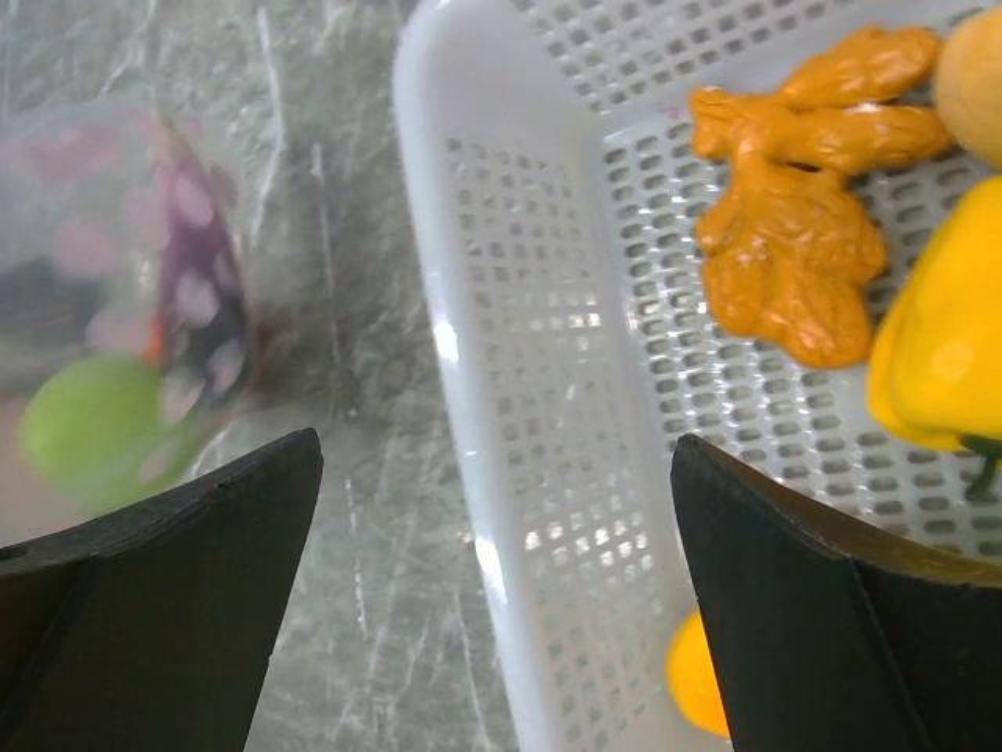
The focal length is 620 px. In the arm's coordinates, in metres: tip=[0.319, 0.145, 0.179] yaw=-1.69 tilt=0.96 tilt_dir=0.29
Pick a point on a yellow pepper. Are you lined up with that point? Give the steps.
Yellow pepper: pixel (933, 392)
Where the gripper would land, going straight down: (678, 404)
Offset right in the image ≈ 0.096 m
Offset up in the image ≈ 0.012 m
Image right, in the arm's axes = (cos(yaw), sin(yaw)) = (cos(-1.69), sin(-1.69)) = (-0.119, -0.993)
Image up, in the arm's axes = (-sin(yaw), cos(yaw)) = (0.993, -0.119)
Move = offset right × image right + offset up × image up = 0.096 × (-0.119, -0.993) + 0.012 × (0.993, -0.119) = (0.000, -0.097) m
Target = tip + move = (0.319, 0.145) + (0.000, -0.097) = (0.319, 0.048) m
Distance to move = √(0.000² + (-0.097)²) = 0.097 m
Lined up (within 0.02 m)? 0.097 ≥ 0.02, so no
